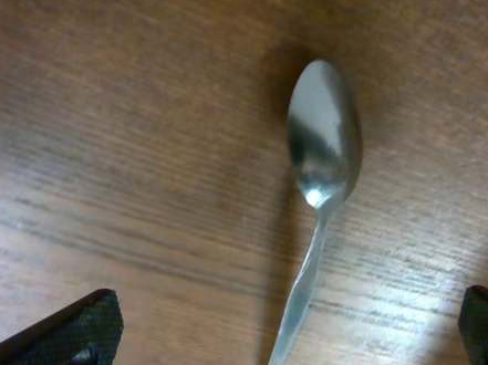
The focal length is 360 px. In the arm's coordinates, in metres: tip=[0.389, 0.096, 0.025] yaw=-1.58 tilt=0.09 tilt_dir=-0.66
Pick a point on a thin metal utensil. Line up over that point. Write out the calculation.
Thin metal utensil: pixel (322, 120)
Spot straight below the gripper: (284, 237)
Error right in the picture ≈ 0.010 m
Error up in the picture ≈ 0.045 m
Picture right, in the arm's axes = (cos(yaw), sin(yaw)) = (cos(-1.58), sin(-1.58)) = (-0.009, -1.000)
Picture up, in the arm's axes = (-sin(yaw), cos(yaw)) = (1.000, -0.009)
Move = error right * picture right + error up * picture up = 0.010 * (-0.009, -1.000) + 0.045 * (1.000, -0.009) = (0.045, -0.010) m
New position = tip + move = (0.389, 0.096) + (0.045, -0.010) = (0.434, 0.086) m
Length of the move = sqrt(0.045^2 + (-0.010)^2) = 0.046 m
Lined up before the move (within 0.02 m)? 0.046 >= 0.02, so no
